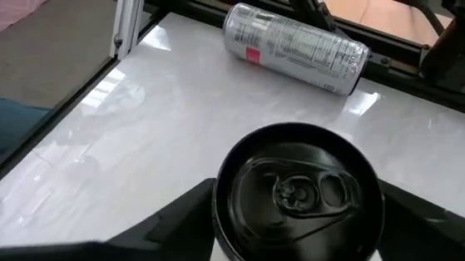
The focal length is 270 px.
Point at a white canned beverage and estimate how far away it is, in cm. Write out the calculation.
Position in the image: (276, 41)
Endpoints: (224, 25), (360, 72)
Size in pixels = √((360 − 224)² + (72 − 25)²) = 144 px
Physical size ≈ 15.1 cm
Distance = focal length × physical size ÷ size in pixels = 270 × 15.1 ÷ 144 = 28.3 cm
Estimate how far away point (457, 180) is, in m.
0.274
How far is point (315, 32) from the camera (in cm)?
27.7
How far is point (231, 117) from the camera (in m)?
0.291
